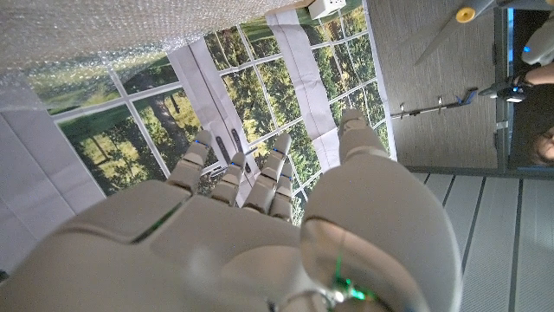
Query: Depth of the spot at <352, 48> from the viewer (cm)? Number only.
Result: 85.5
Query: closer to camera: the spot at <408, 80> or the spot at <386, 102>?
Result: spot at <386, 102>
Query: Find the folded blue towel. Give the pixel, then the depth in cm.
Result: Not in view.
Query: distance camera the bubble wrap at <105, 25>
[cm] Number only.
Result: 30.6
